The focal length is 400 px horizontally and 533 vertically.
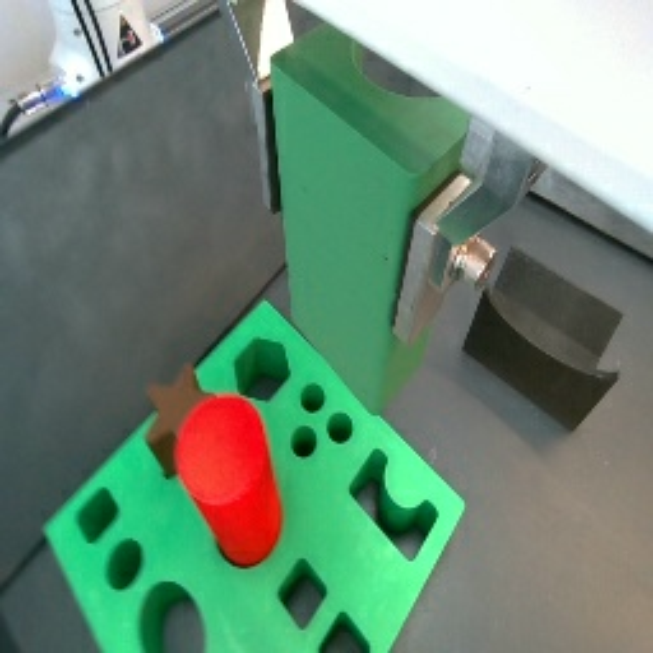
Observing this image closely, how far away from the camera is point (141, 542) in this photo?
0.296 m

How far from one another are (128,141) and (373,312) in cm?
33.3

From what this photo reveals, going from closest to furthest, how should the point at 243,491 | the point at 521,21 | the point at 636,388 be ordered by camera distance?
the point at 521,21 < the point at 243,491 < the point at 636,388

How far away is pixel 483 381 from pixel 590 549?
5.48 inches

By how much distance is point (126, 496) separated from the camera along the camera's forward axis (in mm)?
312

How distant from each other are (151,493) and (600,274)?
0.517m

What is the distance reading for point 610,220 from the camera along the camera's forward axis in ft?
1.603

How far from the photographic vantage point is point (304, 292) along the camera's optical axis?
0.187 metres

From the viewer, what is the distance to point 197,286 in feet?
1.373

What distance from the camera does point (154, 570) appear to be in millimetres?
287

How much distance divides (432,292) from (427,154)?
0.038 meters

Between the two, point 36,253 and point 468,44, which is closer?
point 468,44

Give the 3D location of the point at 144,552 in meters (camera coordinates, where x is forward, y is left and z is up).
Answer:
(0.293, 0.129, -0.124)

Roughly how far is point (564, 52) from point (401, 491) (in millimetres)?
280

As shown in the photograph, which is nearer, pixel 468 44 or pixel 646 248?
pixel 468 44

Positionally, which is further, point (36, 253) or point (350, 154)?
point (36, 253)

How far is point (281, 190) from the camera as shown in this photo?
16.1 centimetres

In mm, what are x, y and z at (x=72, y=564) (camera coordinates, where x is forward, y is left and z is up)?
(289, 180, -130)

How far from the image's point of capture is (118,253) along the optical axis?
375mm

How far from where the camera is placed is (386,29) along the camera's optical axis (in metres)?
0.078

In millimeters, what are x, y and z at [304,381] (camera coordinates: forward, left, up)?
(356, 12, -35)

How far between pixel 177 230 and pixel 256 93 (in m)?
0.293

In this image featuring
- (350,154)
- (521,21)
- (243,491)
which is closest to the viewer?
(521,21)
